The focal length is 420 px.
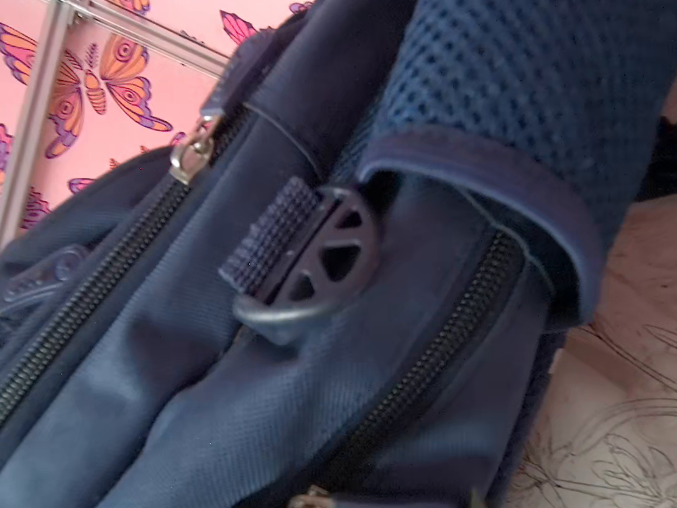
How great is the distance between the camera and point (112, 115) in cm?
77.6

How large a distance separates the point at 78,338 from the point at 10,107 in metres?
0.80

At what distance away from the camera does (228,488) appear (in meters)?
0.08

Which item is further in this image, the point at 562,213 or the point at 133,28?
the point at 133,28

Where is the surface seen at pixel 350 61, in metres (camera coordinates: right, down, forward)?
(0.004, -0.048, 0.118)

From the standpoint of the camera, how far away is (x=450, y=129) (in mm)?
86

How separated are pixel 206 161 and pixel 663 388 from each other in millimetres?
195

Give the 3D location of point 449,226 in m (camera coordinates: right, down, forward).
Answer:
(0.025, -0.005, 0.092)

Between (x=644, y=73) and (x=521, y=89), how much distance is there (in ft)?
0.12

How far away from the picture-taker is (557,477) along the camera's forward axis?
0.649 ft

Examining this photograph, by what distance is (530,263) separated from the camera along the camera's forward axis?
96 mm

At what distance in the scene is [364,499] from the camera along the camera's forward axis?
0.283ft

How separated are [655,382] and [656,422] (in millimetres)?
16

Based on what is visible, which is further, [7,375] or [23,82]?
[23,82]

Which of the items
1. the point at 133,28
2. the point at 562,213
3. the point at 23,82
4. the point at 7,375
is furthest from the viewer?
the point at 133,28

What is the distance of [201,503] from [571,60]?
114 millimetres

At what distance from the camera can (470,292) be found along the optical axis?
0.09 metres

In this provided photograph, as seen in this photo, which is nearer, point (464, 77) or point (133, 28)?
point (464, 77)

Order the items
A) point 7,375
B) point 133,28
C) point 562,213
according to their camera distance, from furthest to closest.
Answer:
point 133,28
point 7,375
point 562,213

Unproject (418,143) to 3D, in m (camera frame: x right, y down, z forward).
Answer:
(0.016, -0.020, 0.086)

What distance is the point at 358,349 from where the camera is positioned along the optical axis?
0.09 metres

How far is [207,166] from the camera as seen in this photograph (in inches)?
4.30

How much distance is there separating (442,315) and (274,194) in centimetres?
5.0
